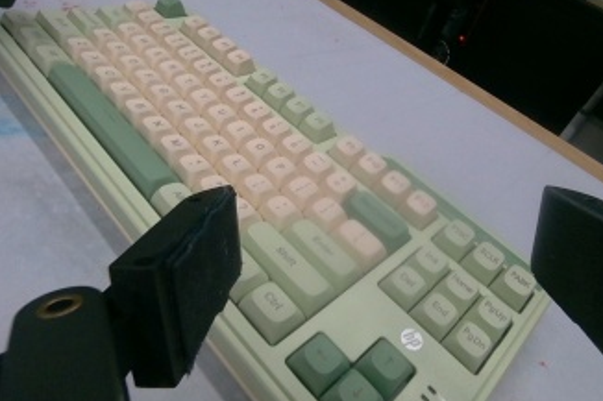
closer one (the Ctrl key at 272,313, the green space bar at 148,174): The Ctrl key
the Ctrl key at 272,313 width (real): 0.7 inches
